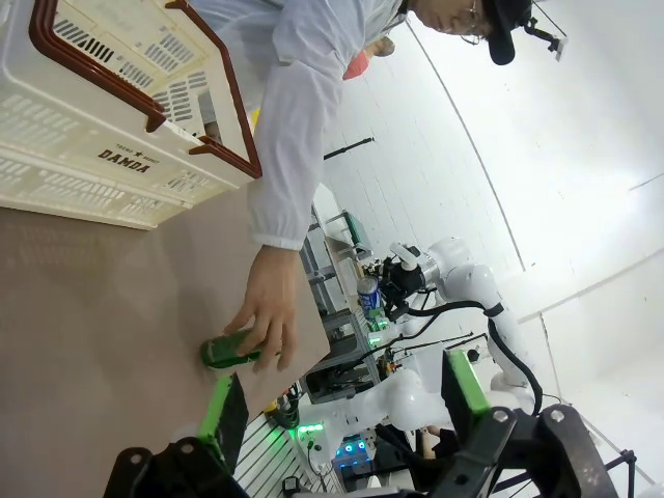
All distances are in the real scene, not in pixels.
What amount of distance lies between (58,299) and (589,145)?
4975 mm

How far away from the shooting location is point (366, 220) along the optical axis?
4.688m

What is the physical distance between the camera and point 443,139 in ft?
14.106

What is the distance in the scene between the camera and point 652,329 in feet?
11.318

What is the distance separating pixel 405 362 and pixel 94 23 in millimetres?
3191

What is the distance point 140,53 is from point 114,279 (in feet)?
1.109

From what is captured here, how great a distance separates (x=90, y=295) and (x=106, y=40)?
0.352 metres

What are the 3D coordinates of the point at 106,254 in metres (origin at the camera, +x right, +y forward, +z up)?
(-0.297, 0.433, 0.000)

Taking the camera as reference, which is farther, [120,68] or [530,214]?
[530,214]

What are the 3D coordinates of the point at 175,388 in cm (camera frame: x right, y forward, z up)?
(-22.0, 47.4, -18.7)

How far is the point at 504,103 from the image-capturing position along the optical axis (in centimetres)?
399.8

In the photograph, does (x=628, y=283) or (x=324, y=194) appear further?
(x=628, y=283)

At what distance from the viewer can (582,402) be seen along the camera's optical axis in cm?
347.1

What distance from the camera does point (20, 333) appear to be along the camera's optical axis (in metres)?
0.267

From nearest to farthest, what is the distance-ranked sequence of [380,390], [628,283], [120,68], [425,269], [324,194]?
[120,68], [425,269], [380,390], [324,194], [628,283]

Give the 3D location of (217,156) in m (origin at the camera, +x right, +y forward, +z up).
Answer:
(-0.130, 0.399, 0.111)

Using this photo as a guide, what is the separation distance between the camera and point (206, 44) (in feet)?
1.649

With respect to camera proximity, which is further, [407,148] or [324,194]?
[407,148]

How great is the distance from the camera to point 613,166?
11.792 ft

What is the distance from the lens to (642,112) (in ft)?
11.022

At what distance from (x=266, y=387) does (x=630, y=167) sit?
4892 millimetres

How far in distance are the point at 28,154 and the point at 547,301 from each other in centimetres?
472.2

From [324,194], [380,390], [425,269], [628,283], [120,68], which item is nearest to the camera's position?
[120,68]
